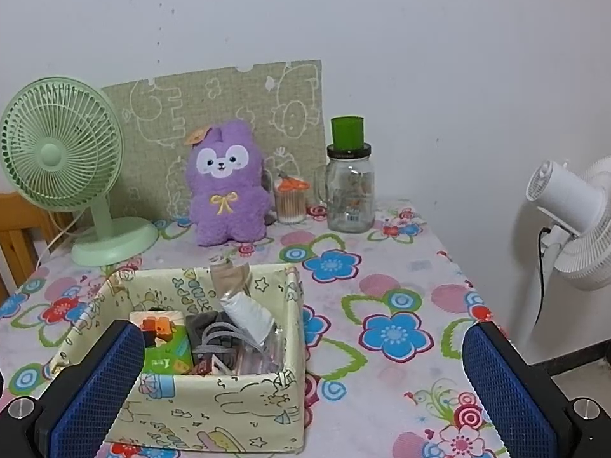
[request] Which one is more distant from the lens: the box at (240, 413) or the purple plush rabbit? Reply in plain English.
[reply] For the box at (240, 413) versus the purple plush rabbit, the deeper object is the purple plush rabbit.
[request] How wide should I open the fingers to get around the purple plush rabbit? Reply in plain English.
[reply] The breadth of the purple plush rabbit is about 5 inches.
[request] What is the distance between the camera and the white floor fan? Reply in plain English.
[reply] From where the picture was taken, the white floor fan is about 24 inches away.
